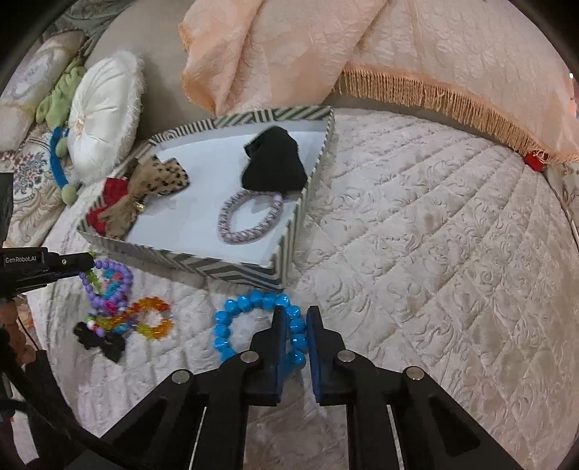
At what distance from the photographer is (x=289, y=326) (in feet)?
0.408

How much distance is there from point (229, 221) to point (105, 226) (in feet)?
0.638

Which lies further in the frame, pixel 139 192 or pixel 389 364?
pixel 139 192

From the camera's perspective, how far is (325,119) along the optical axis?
0.775 feet

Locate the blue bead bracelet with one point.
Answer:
(233, 312)

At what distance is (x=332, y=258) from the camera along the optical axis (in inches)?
6.08

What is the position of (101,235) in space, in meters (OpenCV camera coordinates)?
(-0.263, -0.030, 0.227)

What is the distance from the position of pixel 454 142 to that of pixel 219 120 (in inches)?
13.19

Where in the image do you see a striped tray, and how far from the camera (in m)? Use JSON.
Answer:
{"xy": [232, 269], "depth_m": 0.130}

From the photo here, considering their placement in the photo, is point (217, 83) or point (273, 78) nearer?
point (273, 78)

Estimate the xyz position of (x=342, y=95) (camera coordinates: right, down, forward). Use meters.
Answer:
(0.080, -0.253, 0.276)

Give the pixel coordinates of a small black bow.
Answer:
(100, 341)

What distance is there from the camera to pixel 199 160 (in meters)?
0.271

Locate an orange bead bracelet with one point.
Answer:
(152,318)

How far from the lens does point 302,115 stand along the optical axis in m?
0.242

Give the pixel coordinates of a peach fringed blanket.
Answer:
[362, 47]

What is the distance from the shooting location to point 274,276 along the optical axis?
12.3cm

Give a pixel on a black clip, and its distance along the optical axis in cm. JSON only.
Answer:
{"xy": [275, 165], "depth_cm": 17.1}

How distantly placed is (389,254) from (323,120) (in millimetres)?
193

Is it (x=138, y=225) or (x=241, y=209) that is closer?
(x=241, y=209)

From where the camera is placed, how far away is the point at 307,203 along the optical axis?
16.3 centimetres

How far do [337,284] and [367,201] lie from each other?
8.2 centimetres

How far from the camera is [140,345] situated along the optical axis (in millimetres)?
138
